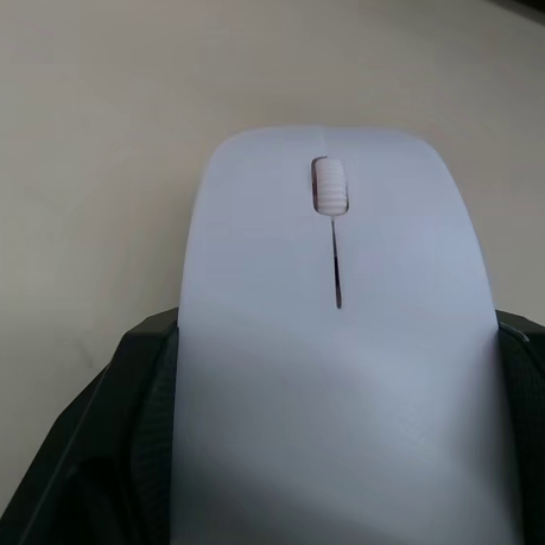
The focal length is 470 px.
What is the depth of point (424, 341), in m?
0.08
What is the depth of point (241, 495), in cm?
6.9
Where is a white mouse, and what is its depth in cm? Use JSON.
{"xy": [342, 416], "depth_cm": 7.2}
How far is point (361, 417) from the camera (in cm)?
7.2
